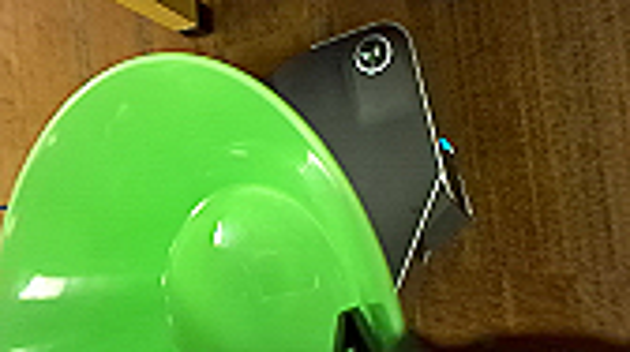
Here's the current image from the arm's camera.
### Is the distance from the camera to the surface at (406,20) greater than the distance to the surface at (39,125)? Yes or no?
no

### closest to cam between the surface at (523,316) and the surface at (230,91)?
The surface at (230,91) is closer to the camera.

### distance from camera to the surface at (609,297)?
Depth: 60.8 centimetres.

